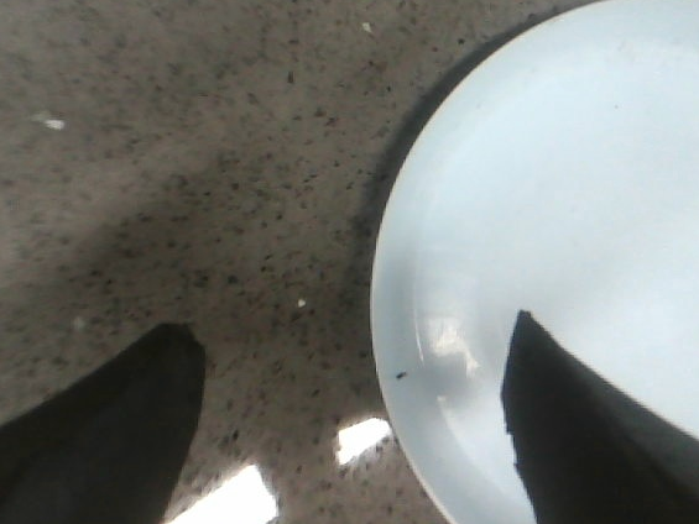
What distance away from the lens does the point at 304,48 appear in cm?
18.6

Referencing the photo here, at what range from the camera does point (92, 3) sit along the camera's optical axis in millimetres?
181

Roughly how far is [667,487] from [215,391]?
0.448ft

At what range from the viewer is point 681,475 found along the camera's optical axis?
0.070 metres

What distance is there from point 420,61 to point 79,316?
0.128 meters

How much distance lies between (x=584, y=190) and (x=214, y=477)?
0.142 metres

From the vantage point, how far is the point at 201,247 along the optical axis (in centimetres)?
18.3

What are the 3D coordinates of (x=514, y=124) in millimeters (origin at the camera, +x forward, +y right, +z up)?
(182, 50, 42)

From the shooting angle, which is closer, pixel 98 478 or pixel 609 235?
pixel 98 478

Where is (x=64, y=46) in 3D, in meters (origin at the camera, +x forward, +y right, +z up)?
(0.180, -0.085, 0.064)

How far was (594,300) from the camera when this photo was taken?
18.9 cm

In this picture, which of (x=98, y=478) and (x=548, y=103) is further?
(x=548, y=103)

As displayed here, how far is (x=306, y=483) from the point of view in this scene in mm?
185

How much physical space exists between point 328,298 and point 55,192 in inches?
3.40

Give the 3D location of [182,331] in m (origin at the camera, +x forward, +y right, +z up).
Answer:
(0.111, -0.030, -0.013)

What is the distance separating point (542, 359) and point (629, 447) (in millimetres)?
26

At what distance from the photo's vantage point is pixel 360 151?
0.612ft

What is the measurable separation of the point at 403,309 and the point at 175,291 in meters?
0.068

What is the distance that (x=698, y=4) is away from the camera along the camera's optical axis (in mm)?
173

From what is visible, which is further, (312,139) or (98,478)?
(312,139)

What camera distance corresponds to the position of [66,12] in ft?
0.591
